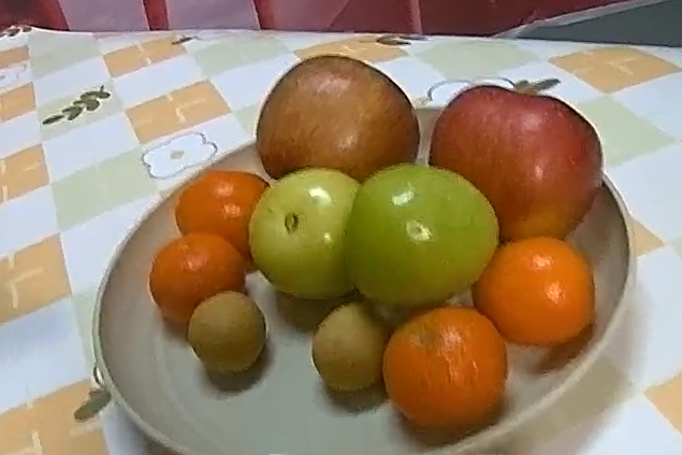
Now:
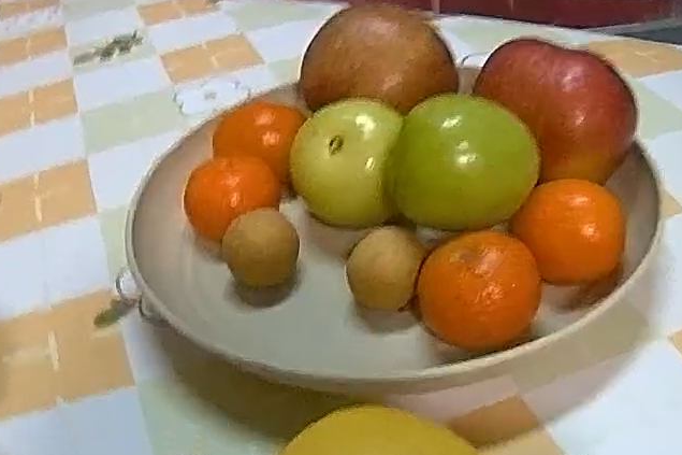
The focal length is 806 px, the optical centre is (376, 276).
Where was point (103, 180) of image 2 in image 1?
[75, 259]
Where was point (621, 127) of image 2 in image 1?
[584, 172]
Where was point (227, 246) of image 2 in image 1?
[192, 335]
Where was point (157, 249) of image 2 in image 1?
[126, 339]
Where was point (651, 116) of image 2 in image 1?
[625, 137]
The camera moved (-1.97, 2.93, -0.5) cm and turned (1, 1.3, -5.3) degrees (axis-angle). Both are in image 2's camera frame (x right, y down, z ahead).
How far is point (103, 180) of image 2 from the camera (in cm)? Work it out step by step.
In image 1: (75, 259)
Lens distortion: too large to triangulate
Depth ≈ 36.0 cm
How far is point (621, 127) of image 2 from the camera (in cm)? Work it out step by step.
In image 1: (584, 172)
Lens distortion: too large to triangulate
Depth ≈ 27.1 cm
